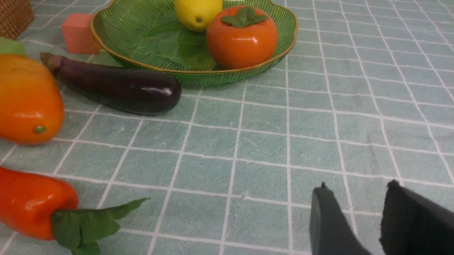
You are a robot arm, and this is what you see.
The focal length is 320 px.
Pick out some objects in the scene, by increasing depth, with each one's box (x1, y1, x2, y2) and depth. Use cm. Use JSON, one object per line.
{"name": "orange bell pepper", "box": [0, 166, 149, 255], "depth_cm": 20.0}
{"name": "orange persimmon", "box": [0, 54, 64, 145], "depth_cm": 25.0}
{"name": "purple eggplant", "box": [40, 52, 182, 115], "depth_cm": 29.6}
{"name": "light green object", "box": [0, 37, 27, 56], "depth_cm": 33.7}
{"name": "orange persimmon", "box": [206, 5, 278, 69], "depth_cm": 34.0}
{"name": "pink block", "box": [61, 13, 101, 54], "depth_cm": 38.6}
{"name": "green glass bowl", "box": [91, 0, 299, 88], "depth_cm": 43.8}

